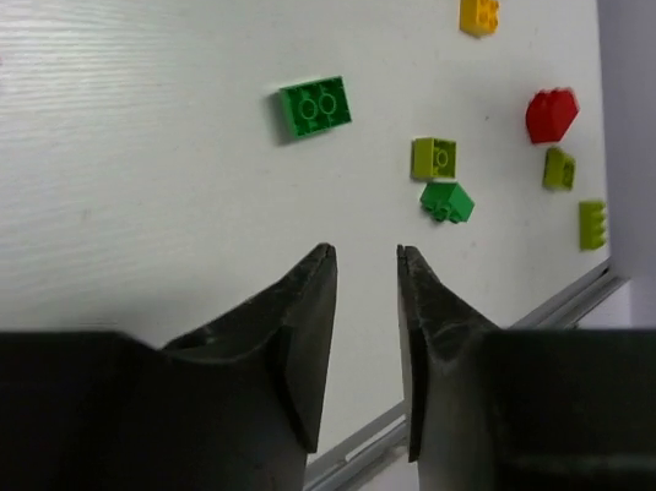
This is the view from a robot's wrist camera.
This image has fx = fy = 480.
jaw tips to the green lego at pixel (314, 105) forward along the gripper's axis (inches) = 6
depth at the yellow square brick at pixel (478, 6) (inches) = 17
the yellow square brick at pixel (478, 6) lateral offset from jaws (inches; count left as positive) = -3
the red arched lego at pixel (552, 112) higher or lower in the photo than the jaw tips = higher
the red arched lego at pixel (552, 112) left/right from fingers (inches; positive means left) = -7
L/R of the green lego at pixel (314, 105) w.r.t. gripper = left
